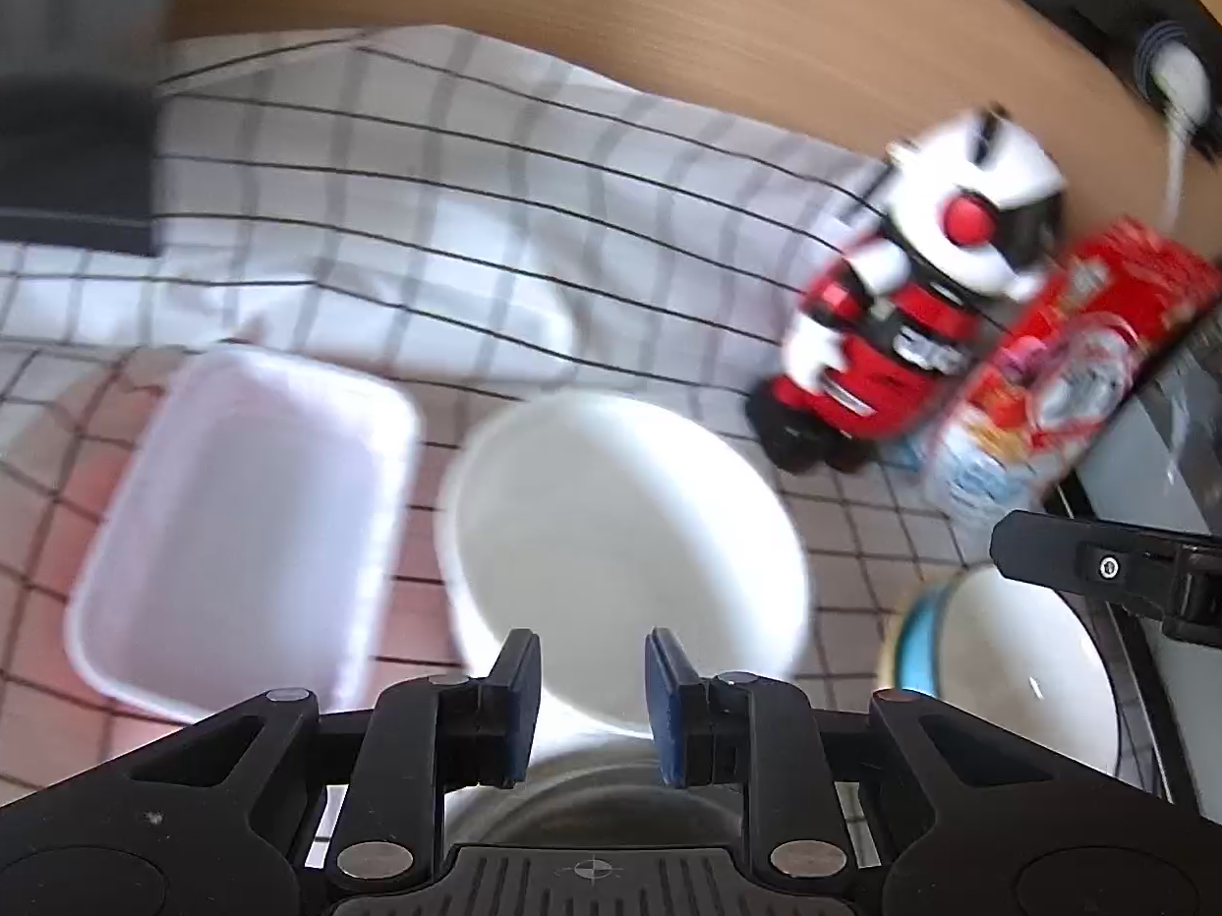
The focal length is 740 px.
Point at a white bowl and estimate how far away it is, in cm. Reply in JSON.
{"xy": [596, 518], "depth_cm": 34.4}
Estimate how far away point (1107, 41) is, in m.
0.302
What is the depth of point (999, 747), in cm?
7.6
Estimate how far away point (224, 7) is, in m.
0.277
